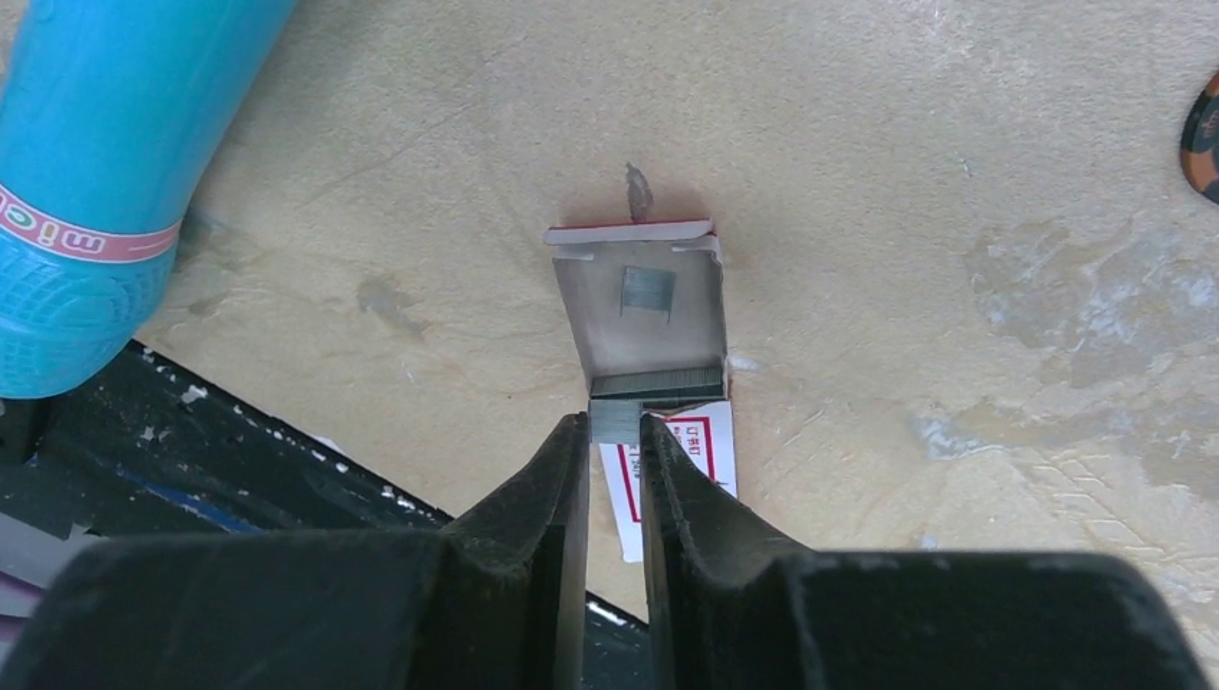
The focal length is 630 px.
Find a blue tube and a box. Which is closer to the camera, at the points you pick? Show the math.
Blue tube: pixel (132, 71), depth ≈ 10.9 cm
Box: pixel (641, 272), depth ≈ 15.6 cm
Compare the depths: 10.9 < 15.6
Closer to the camera: blue tube
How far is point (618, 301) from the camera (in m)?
0.161
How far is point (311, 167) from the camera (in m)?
0.153
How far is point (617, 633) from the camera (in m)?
0.255
